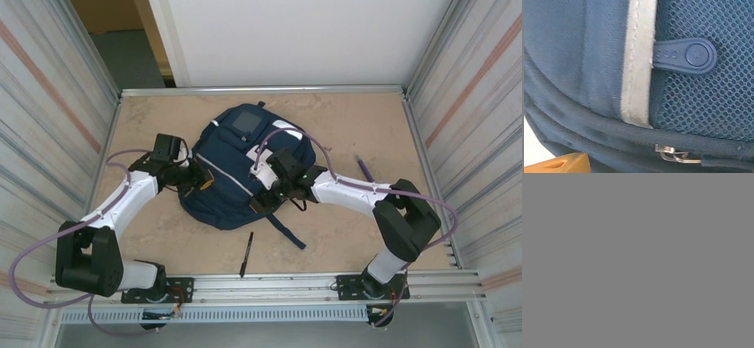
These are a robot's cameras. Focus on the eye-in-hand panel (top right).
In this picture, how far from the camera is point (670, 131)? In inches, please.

About 3.4 in

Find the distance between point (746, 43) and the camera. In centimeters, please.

About 7.8 cm

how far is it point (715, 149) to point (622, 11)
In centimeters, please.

About 5.6 cm

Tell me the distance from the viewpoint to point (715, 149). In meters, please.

About 0.083 m

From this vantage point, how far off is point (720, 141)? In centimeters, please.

About 8.3 cm

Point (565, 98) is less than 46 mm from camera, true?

No

